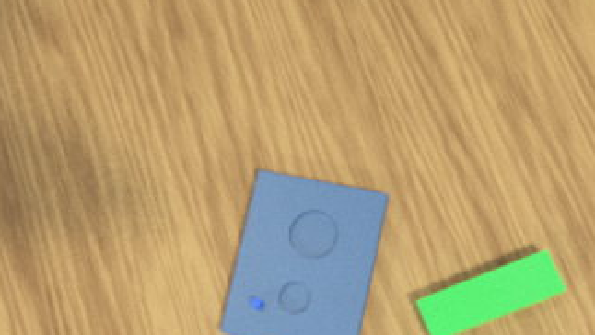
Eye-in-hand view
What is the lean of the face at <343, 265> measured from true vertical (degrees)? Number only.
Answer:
90
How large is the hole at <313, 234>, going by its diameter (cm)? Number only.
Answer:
2.5
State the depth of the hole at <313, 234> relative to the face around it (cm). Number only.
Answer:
0.4
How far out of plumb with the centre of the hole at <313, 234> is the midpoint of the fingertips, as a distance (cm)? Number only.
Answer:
11.0
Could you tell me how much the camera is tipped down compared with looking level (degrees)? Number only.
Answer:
74
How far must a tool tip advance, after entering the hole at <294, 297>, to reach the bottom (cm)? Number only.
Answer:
0.4
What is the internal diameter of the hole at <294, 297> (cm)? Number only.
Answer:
1.6
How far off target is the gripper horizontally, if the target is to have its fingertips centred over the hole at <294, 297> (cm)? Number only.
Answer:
8.2
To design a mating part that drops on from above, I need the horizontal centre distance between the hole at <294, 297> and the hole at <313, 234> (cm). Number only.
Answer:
3.4
